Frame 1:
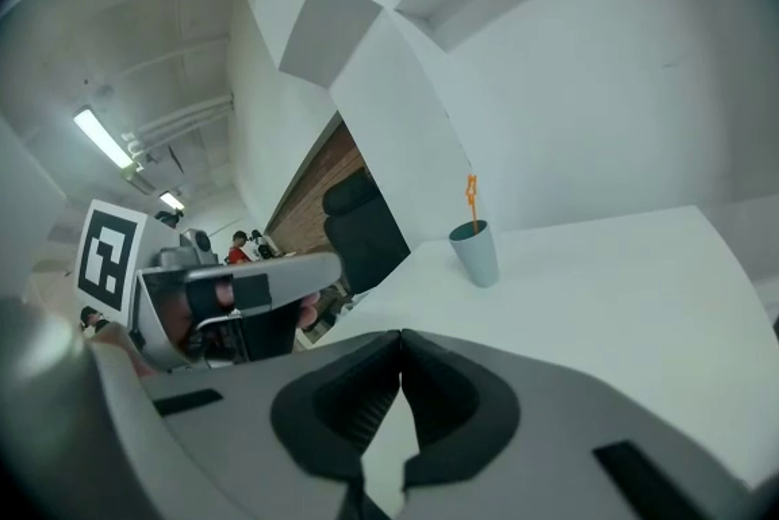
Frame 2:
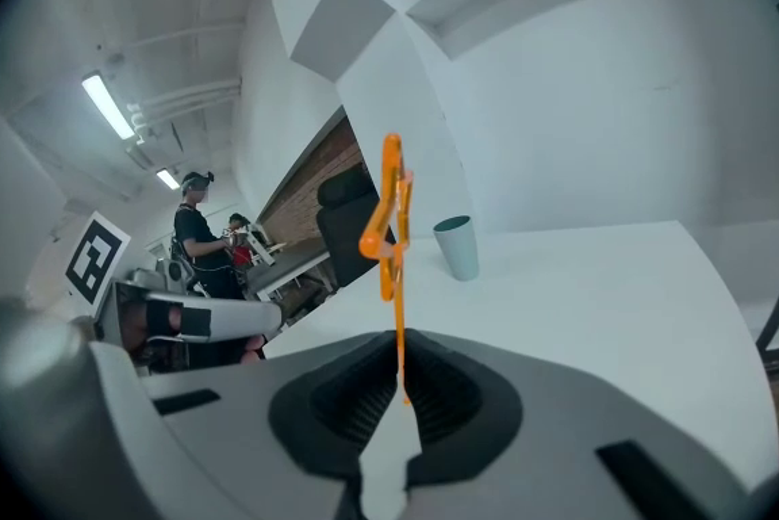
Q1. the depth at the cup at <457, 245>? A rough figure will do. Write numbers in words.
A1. Thirty-seven centimetres.

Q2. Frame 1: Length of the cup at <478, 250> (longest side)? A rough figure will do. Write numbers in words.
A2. Thirteen centimetres.

